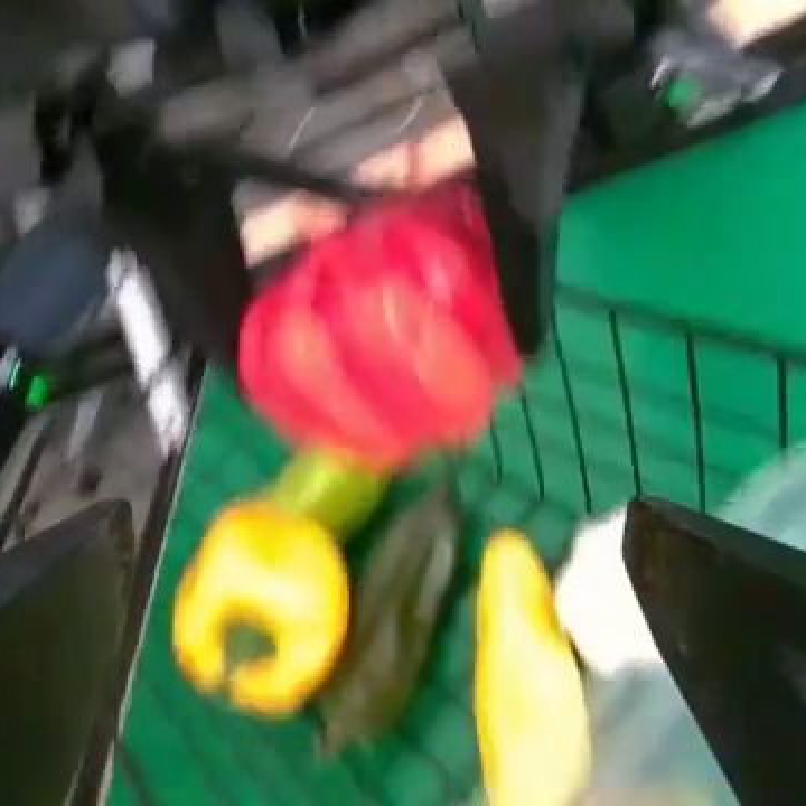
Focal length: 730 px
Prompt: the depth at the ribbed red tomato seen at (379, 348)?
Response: The ribbed red tomato seen at (379, 348) sits about 17.1 cm away.

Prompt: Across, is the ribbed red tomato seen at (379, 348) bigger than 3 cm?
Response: Yes

